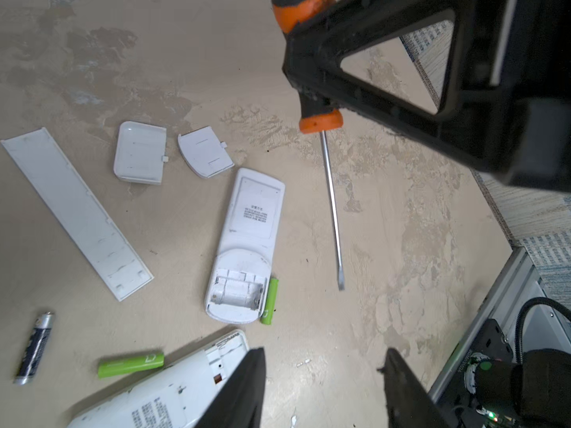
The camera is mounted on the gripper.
If the gripper were to line up with the black battery @ [35, 348], would it shift left or right?
left
fingertips to the black battery @ [35, 348], forward component along the gripper's pointing direction only?
6.7 cm
